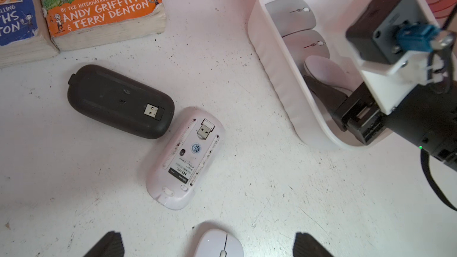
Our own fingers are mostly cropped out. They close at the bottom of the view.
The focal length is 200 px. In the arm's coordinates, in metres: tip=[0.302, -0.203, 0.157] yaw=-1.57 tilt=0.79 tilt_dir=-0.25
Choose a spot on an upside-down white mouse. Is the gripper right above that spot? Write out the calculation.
Upside-down white mouse: at (184, 156)
Where the gripper would land: (184, 215)
Error right in the image ≈ -0.005 m
Error up in the image ≈ 0.059 m
Image right, in the arm's axes = (cos(yaw), sin(yaw)) = (cos(-1.57), sin(-1.57)) = (0.001, -1.000)
Image up, in the arm's axes = (-sin(yaw), cos(yaw)) = (1.000, 0.001)
Move = error right × image right + error up × image up = -0.005 × (0.001, -1.000) + 0.059 × (1.000, 0.001) = (0.059, 0.005) m
Target = tip + move = (0.302, -0.203) + (0.059, 0.005) = (0.361, -0.198) m
Length of the move = √(0.059² + 0.005²) = 0.059 m
Lined up (within 0.02 m)? 0.059 ≥ 0.02, so no
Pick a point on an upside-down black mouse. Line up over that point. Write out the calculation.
Upside-down black mouse: at (120, 101)
Where the gripper would land: (184, 215)
Error right in the image ≈ -0.078 m
Error up in the image ≈ 0.113 m
Image right, in the arm's axes = (cos(yaw), sin(yaw)) = (cos(-1.57), sin(-1.57)) = (0.001, -1.000)
Image up, in the arm's axes = (-sin(yaw), cos(yaw)) = (1.000, 0.001)
Move = error right × image right + error up × image up = -0.078 × (0.001, -1.000) + 0.113 × (1.000, 0.001) = (0.113, 0.078) m
Target = tip + move = (0.302, -0.203) + (0.113, 0.078) = (0.415, -0.125) m
Length of the move = √(0.113² + 0.078²) = 0.137 m
Lined up to begin with (within 0.02 m)? 0.137 ≥ 0.02, so no
